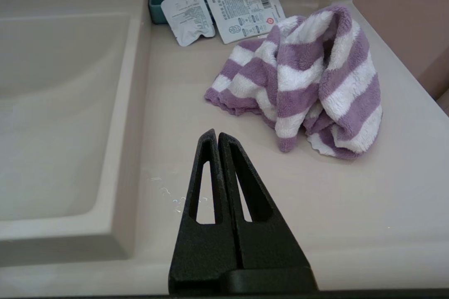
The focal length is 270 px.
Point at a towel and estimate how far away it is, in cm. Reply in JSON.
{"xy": [298, 79], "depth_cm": 26.4}
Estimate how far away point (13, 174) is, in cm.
34.9
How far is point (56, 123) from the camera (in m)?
0.39
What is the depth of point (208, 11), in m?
0.42
